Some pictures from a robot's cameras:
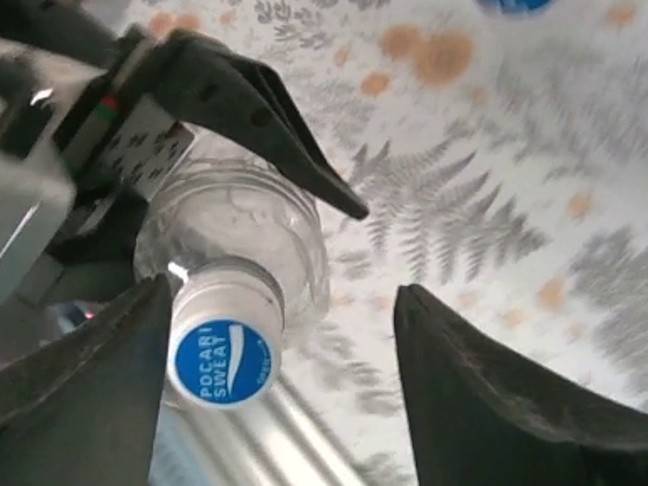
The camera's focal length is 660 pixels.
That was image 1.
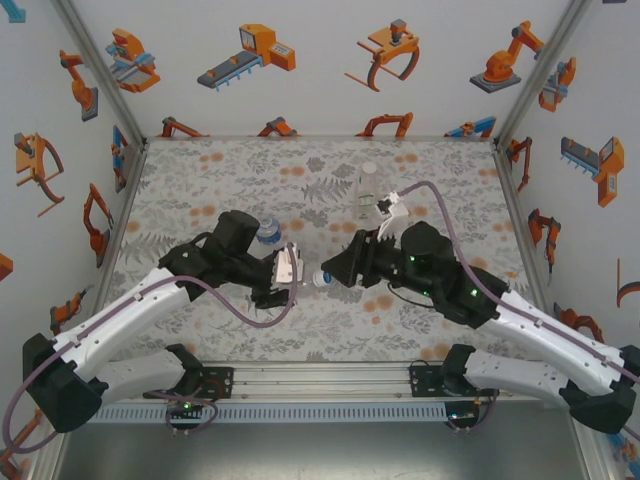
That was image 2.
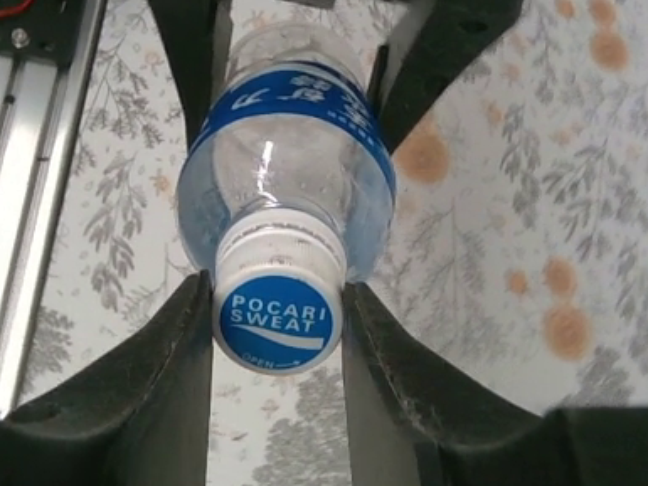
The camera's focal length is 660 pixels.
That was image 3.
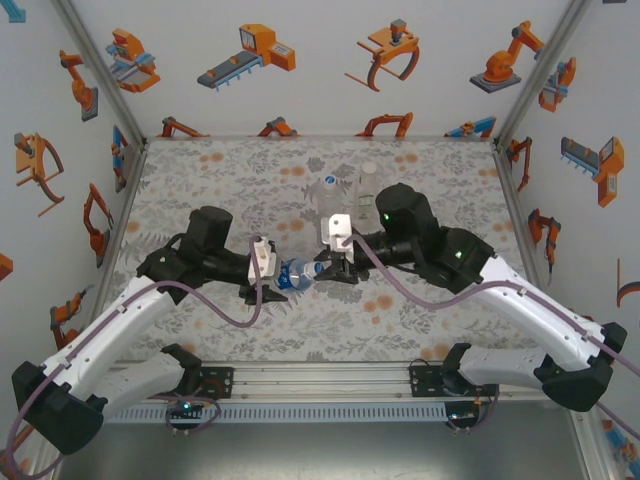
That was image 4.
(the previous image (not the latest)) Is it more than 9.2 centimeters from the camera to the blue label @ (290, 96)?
Yes

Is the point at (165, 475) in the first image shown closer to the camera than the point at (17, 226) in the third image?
No

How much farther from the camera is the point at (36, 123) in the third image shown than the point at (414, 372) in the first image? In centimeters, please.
31.6 centimeters

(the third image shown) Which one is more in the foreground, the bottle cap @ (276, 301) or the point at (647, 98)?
The bottle cap @ (276, 301)

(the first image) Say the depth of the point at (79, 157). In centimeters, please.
About 20.1 centimeters

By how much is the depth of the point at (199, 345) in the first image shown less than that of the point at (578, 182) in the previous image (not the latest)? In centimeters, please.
38.6 centimeters

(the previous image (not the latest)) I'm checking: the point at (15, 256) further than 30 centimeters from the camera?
Yes

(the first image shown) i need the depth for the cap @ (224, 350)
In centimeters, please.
About 16.7 centimeters

